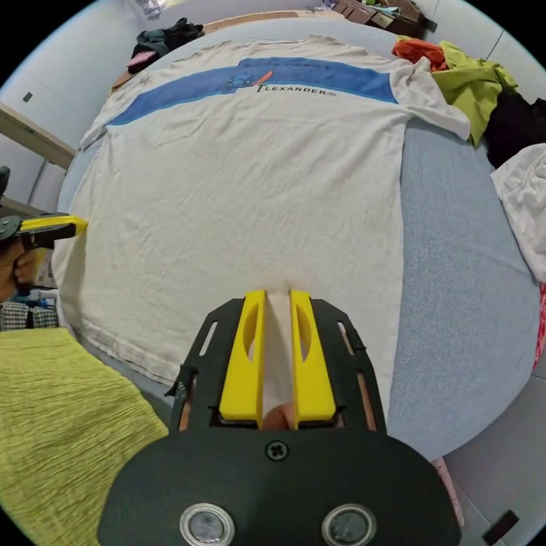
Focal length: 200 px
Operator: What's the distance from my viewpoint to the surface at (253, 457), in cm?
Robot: Its depth is about 3.7 centimeters.
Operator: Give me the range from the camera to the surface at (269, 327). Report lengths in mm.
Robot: It's about 195 millimeters away.
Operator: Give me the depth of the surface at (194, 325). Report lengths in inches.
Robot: About 8.1 inches from the camera.
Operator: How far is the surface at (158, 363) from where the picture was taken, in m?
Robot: The depth is 0.204 meters.
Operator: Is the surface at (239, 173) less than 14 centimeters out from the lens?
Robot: no
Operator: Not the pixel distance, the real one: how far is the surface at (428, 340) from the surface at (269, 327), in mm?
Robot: I'd say 185 millimeters.
